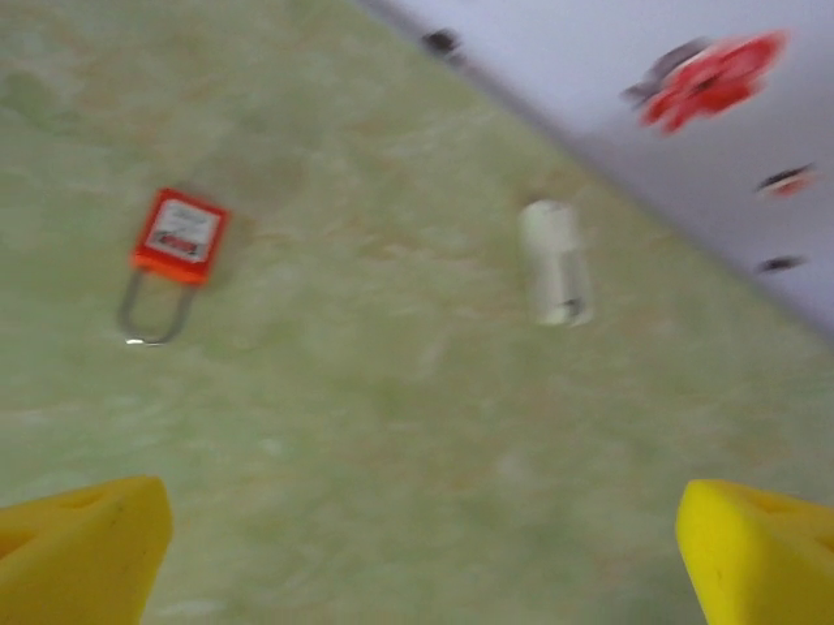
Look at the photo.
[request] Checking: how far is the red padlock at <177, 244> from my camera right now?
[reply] Maybe 28 centimetres.
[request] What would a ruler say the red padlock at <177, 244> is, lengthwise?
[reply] I'd put the red padlock at <177, 244> at 9 centimetres.
